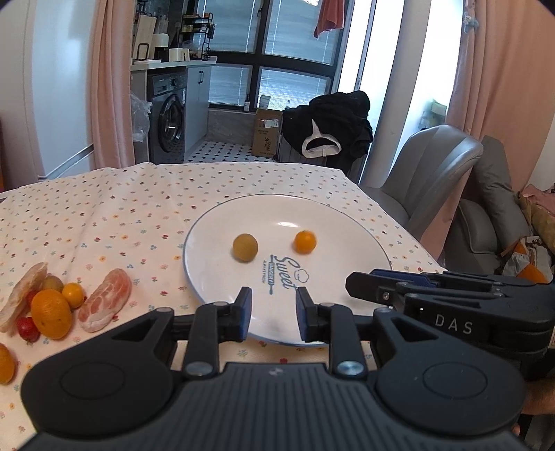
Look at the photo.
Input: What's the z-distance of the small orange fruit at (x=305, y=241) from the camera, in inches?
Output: 11.2 in
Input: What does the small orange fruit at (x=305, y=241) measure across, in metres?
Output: 0.027 m
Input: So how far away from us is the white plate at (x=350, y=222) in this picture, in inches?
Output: 12.0 in
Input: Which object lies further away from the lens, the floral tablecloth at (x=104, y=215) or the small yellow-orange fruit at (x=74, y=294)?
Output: the floral tablecloth
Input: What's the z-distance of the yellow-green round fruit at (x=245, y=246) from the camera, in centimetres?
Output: 25.8 cm
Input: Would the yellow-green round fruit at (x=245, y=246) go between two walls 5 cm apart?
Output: yep
